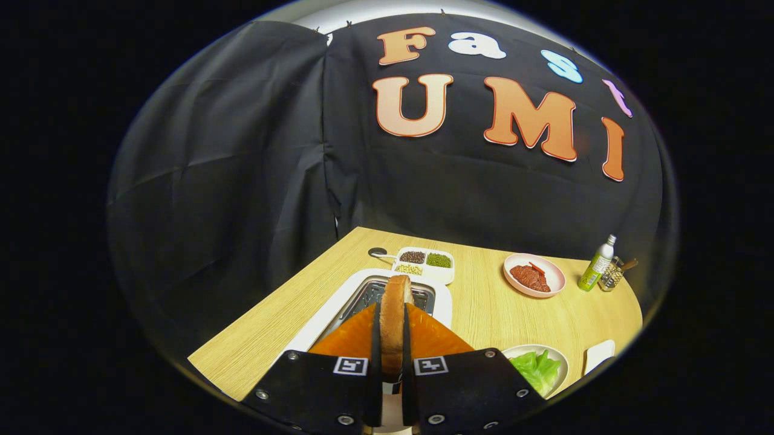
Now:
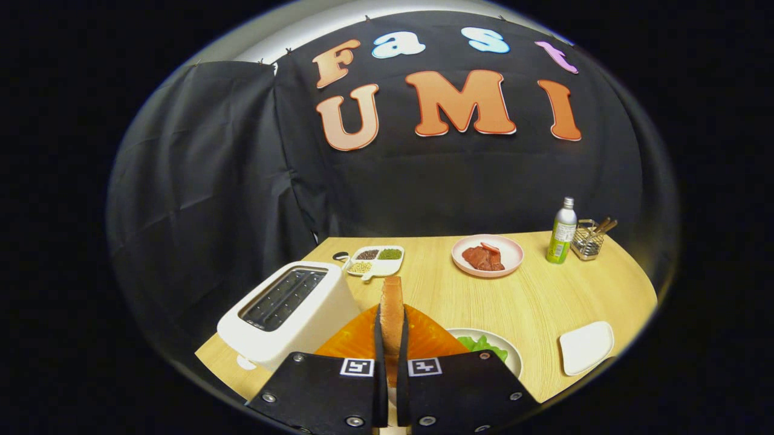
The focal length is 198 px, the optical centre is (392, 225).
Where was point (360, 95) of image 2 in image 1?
[430, 82]
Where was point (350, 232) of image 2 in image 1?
[375, 224]
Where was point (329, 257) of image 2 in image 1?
[363, 252]
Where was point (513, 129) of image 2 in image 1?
[574, 157]
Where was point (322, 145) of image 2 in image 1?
[368, 125]
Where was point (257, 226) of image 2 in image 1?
[274, 201]
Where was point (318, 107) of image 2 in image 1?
[375, 84]
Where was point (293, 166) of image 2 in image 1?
[329, 140]
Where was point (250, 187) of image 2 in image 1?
[276, 154]
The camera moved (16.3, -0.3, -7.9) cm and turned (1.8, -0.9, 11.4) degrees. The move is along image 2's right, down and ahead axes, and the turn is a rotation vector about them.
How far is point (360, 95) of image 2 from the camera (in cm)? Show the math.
In image 1: (430, 82)
Lens distortion: too large to triangulate
Estimated depth ~ 65.6 cm
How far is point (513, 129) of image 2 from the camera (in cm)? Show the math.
In image 1: (574, 157)
Lens distortion: too large to triangulate
Estimated depth ~ 52.2 cm
